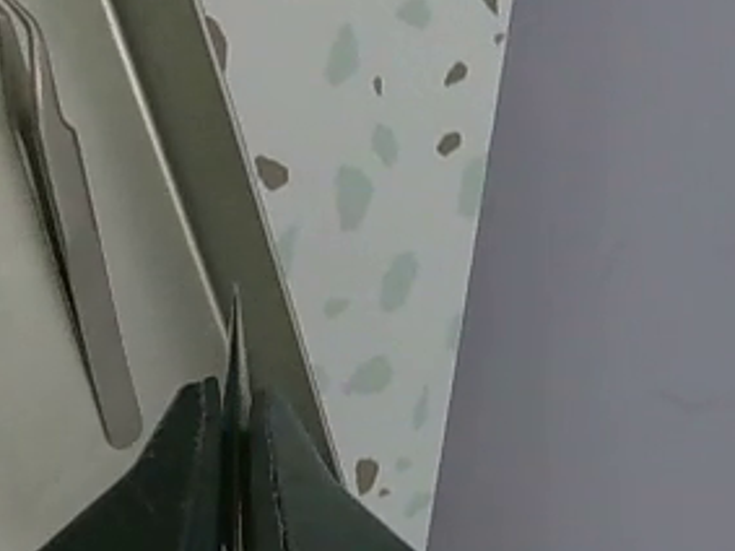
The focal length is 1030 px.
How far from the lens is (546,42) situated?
0.342 metres

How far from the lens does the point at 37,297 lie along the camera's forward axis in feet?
0.690

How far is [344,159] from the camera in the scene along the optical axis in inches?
10.83

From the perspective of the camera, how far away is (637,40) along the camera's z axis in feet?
1.070

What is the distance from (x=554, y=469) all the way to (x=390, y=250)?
0.111m

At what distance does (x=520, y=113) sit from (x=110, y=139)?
0.174 m

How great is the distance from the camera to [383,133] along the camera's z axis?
285mm

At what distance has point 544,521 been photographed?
1.200 ft

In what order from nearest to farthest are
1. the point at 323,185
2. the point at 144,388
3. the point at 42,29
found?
the point at 42,29
the point at 144,388
the point at 323,185

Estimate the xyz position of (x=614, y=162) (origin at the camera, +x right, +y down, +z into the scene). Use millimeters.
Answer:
(77, -36, 335)

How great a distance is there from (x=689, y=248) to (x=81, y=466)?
194 millimetres

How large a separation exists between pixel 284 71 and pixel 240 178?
45 millimetres

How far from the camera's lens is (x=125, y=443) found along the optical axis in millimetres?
240

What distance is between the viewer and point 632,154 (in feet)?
1.087

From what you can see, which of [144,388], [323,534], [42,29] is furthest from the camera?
[144,388]

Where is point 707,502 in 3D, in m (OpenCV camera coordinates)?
(0.104, 0.071, 0.329)

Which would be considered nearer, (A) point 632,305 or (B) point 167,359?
(B) point 167,359

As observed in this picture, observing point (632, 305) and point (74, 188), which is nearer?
point (74, 188)

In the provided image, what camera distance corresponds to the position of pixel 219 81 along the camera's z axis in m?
0.201

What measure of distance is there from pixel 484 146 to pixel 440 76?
3.5 centimetres

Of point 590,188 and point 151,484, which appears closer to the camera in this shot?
point 151,484

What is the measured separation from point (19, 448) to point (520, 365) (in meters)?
0.195

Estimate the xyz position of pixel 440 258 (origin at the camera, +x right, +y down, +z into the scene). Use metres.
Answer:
(0.022, -0.005, 0.320)
